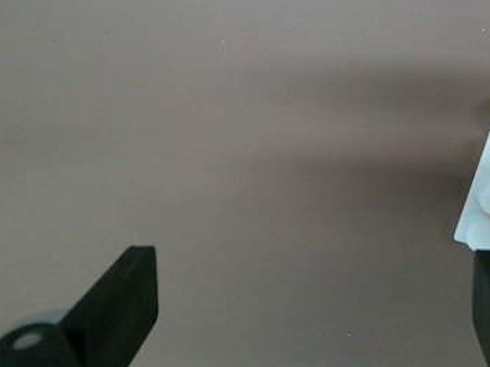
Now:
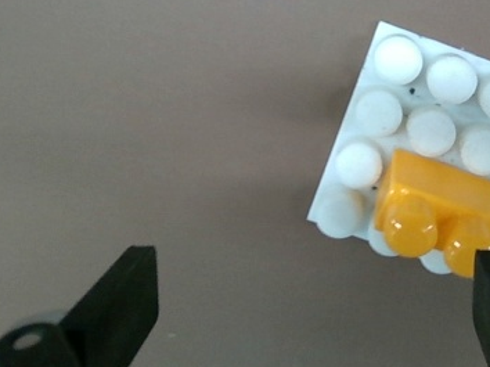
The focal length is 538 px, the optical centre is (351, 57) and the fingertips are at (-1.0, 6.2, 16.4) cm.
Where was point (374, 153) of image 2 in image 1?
out of view
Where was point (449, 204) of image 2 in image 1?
out of view
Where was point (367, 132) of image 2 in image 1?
out of view
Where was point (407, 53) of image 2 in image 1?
out of view
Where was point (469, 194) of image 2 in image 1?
out of view
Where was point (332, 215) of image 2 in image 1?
[479, 236]
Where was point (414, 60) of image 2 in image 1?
out of view
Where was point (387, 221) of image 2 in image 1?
out of view
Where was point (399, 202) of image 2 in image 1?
out of view
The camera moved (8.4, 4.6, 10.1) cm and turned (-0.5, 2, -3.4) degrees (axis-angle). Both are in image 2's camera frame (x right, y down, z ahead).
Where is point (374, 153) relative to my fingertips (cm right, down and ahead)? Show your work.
Match in image 1: out of view, so can't triangulate
Depth ~ 29.9 cm
Right of the camera = (x - centre x) * depth / focal length = (374 - 351) * 29.9 / 538 = 1.3 cm
Down from the camera = (y - centre y) * depth / focal length = (153 - 57) * 29.9 / 538 = 5.3 cm
From the fingertips = (right, down, depth) - fingertips = (1.3, 5.3, 29.9) - (-1.0, 6.2, 16.4) = (2.3, -0.9, 13.5) cm
Is that point where the fingertips would close? no
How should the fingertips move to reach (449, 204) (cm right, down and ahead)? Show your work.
Match in image 1: out of view, so can't triangulate
Depth ~ 27.2 cm
Right of the camera = (x - centre x) * depth / focal length = (449 - 351) * 27.2 / 538 = 5.0 cm
Down from the camera = (y - centre y) * depth / focal length = (204 - 57) * 27.2 / 538 = 7.4 cm
From the fingertips = (right, down, depth) - fingertips = (5.0, 7.4, 27.2) - (-1.0, 6.2, 16.4) = (6.0, 1.2, 10.8) cm
Is that point where the fingertips would close? no
